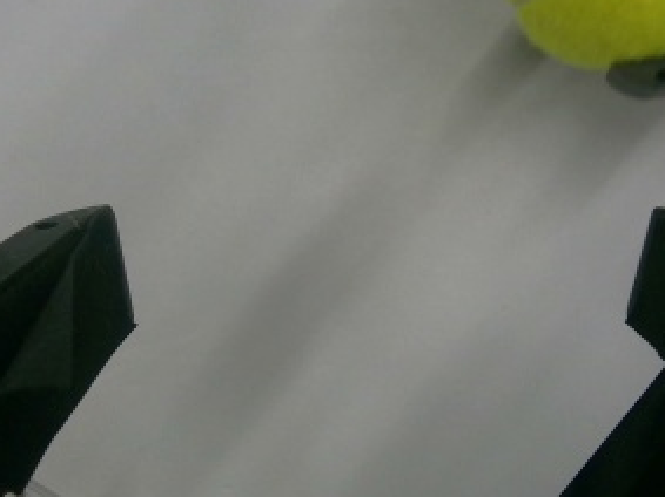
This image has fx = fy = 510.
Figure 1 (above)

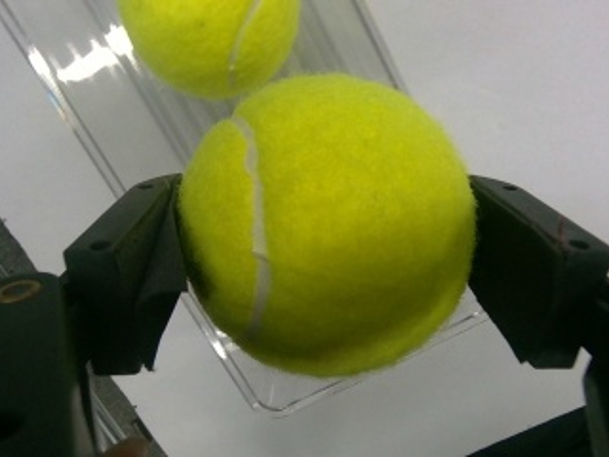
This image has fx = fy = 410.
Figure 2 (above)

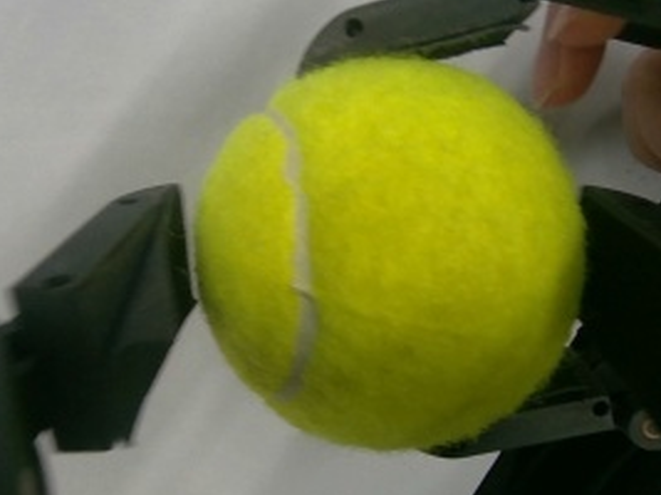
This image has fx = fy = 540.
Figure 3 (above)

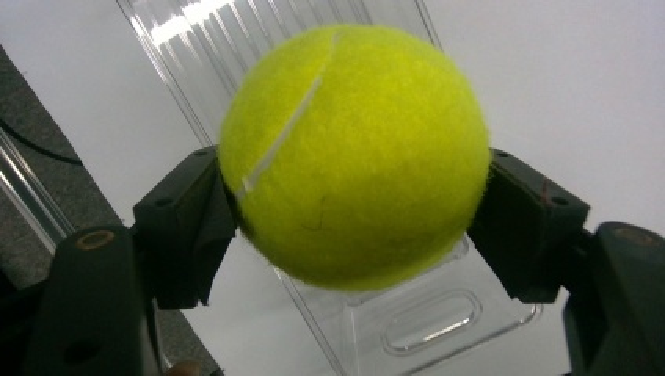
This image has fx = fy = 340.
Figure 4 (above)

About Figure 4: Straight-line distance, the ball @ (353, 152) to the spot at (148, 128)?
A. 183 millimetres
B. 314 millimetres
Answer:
A. 183 millimetres
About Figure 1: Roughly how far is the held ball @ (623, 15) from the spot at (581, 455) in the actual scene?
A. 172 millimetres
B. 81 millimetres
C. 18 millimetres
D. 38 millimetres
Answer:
A. 172 millimetres
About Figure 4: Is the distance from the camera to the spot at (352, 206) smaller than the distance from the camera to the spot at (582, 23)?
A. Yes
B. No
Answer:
A. Yes
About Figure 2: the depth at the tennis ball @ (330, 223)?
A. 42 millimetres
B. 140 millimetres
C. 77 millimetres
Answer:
C. 77 millimetres
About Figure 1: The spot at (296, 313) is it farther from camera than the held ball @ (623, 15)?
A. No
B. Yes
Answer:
B. Yes
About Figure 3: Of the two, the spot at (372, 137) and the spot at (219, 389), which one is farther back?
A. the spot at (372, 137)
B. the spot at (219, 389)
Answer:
B. the spot at (219, 389)
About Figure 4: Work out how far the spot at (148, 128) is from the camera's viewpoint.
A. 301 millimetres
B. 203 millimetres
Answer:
B. 203 millimetres
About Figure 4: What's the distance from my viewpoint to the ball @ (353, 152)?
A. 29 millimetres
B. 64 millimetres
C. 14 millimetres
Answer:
B. 64 millimetres
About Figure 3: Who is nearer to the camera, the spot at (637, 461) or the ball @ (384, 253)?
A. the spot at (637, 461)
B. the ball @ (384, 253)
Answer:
B. the ball @ (384, 253)
